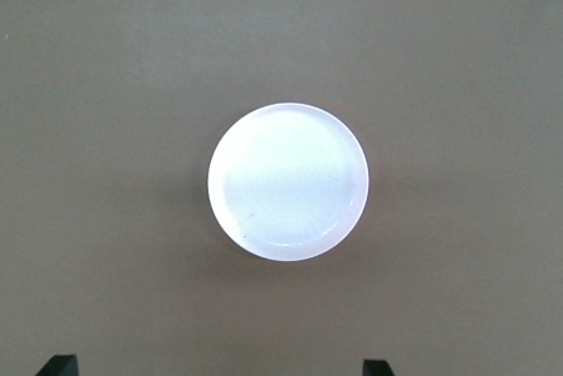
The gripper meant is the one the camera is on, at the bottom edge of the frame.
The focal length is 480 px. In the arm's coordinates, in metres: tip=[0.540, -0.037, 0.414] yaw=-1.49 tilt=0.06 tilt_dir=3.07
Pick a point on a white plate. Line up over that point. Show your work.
White plate: pixel (286, 181)
Going straight down, the gripper lands at: (246, 185)
Error right in the picture ≈ 0.046 m
Error up in the picture ≈ 0.003 m
Picture right, in the arm's axes = (cos(yaw), sin(yaw)) = (cos(-1.49), sin(-1.49)) = (0.081, -0.997)
Picture up, in the arm's axes = (-sin(yaw), cos(yaw)) = (0.997, 0.081)
Move = error right × picture right + error up × picture up = 0.046 × (0.081, -0.997) + 0.003 × (0.997, 0.081) = (0.007, -0.046) m
Target = tip + move = (0.540, -0.037) + (0.007, -0.046) = (0.547, -0.083) m
Length of the move = √(0.007² + (-0.046)²) = 0.047 m
Lined up to begin with (within 0.02 m)? 0.047 ≥ 0.02, so no
